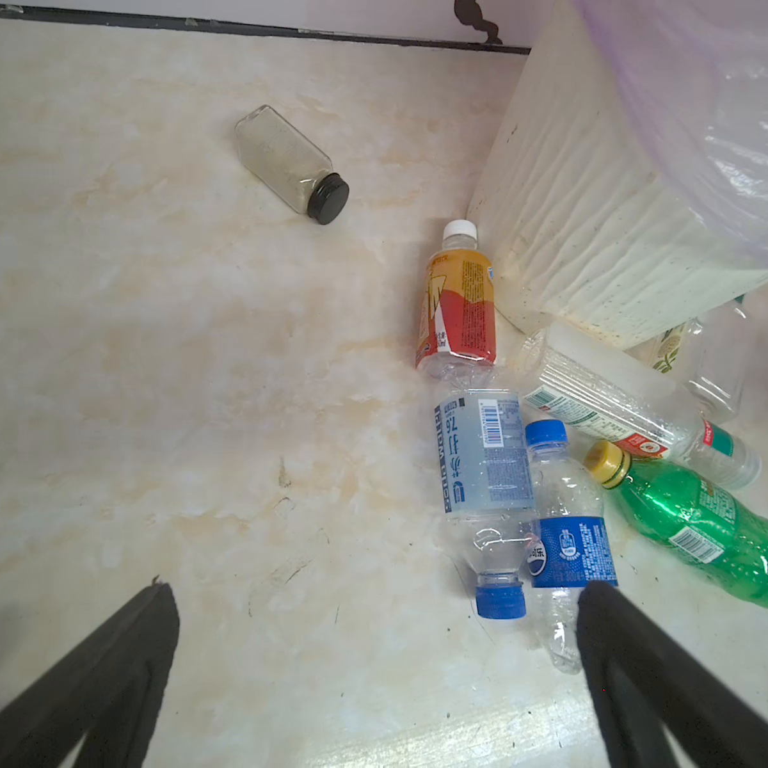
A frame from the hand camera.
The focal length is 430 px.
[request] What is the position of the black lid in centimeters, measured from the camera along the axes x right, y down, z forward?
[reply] (-3.5, -14.1, 37.2)
